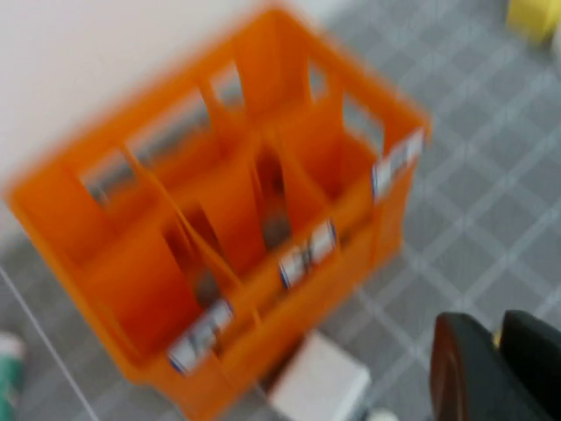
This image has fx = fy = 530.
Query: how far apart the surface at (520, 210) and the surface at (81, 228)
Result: Just about 341 millimeters.
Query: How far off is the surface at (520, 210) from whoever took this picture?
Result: I'd say 437 millimeters.
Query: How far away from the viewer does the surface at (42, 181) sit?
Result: Depth: 329 millimeters.
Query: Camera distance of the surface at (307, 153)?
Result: Roughly 372 millimeters.
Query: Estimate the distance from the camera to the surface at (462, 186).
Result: About 454 millimeters.
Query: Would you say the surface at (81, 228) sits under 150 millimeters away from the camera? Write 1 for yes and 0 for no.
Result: 0
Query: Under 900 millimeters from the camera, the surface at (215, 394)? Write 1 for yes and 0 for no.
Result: 1
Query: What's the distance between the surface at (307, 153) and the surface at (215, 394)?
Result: That's roughly 177 millimeters.
